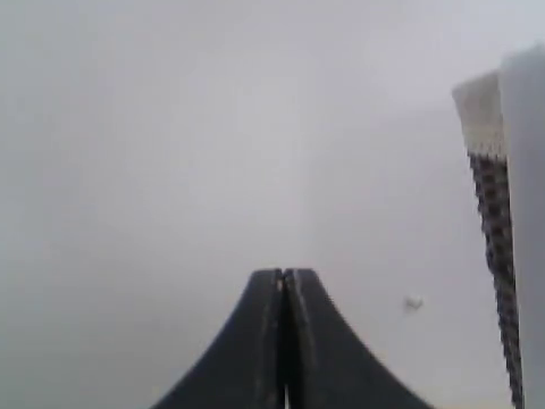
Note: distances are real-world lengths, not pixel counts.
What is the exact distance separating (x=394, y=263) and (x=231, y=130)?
25.8cm

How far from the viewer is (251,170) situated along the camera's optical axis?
680 millimetres

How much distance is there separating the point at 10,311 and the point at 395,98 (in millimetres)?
542

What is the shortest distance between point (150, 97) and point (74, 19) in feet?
0.42

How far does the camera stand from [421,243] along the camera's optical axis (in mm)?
688

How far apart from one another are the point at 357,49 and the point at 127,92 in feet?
0.92

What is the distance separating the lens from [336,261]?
695mm

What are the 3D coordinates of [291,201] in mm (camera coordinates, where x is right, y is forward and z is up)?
(23, 684, 4)

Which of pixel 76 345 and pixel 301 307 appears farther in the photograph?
pixel 76 345

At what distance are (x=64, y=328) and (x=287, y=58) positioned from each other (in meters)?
0.43

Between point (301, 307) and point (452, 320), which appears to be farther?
point (452, 320)

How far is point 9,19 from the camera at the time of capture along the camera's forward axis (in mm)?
659

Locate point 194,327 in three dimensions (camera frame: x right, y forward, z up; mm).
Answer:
(-97, 712, -152)

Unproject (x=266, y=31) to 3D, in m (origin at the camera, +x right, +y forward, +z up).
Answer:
(-0.007, 0.654, 0.207)

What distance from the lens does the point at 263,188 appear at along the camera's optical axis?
682 mm

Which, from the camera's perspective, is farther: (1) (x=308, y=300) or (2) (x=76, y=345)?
(2) (x=76, y=345)

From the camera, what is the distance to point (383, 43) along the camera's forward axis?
0.65m

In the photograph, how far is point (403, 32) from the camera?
650mm

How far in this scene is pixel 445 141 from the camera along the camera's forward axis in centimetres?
66.8

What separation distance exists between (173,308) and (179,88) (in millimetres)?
272

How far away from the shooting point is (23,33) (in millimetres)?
661
